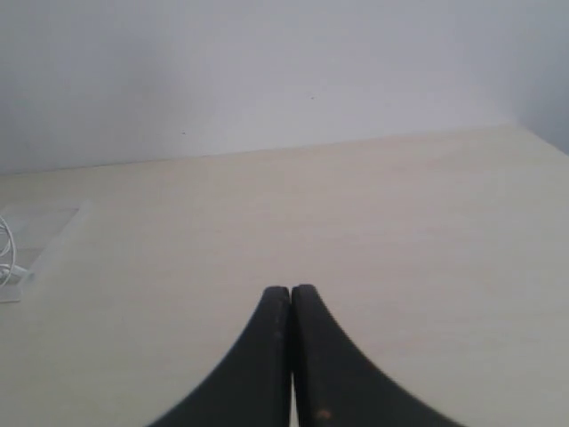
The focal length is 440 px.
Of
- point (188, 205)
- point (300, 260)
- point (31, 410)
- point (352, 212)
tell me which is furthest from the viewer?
point (188, 205)

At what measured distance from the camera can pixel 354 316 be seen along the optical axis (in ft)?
1.235

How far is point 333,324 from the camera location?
95 millimetres

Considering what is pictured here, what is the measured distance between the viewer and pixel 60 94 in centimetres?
66.0

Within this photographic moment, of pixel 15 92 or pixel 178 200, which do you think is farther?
pixel 15 92

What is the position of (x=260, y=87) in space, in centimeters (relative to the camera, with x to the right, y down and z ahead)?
(-3.3, -16.3, 65.8)

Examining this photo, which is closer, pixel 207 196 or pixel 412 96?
pixel 207 196

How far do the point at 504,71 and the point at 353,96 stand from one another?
0.223 meters

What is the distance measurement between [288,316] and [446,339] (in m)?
0.290

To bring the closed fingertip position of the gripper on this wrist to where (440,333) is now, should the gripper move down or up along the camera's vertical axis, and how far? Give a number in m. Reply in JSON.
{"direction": "down", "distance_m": 0.075}

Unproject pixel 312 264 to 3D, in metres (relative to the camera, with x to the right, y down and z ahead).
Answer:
(0.030, 0.070, 0.444)

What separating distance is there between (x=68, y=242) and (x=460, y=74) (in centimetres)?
58.3

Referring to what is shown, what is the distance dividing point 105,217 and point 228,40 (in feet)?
0.969

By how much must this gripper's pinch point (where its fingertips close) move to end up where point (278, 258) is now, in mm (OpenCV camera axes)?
(-6, 32, 341)

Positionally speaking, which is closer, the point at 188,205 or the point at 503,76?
the point at 188,205

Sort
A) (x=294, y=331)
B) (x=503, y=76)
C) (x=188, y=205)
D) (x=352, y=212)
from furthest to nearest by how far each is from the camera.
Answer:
(x=503, y=76) → (x=188, y=205) → (x=352, y=212) → (x=294, y=331)

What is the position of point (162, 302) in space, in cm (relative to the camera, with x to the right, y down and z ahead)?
(-11.5, 10.1, 41.8)

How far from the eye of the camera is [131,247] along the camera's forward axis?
50.3 cm

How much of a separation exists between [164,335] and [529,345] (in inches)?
11.51

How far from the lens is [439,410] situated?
0.969 feet

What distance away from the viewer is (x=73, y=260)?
1.608 feet

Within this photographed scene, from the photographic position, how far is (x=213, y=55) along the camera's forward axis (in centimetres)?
63.2

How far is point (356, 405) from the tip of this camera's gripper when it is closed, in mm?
55

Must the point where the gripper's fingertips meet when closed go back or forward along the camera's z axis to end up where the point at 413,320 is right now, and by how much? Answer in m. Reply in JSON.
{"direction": "forward", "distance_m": 0.245}

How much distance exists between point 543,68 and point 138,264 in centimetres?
62.7

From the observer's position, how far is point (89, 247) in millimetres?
511

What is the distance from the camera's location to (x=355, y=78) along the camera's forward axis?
65.3 centimetres
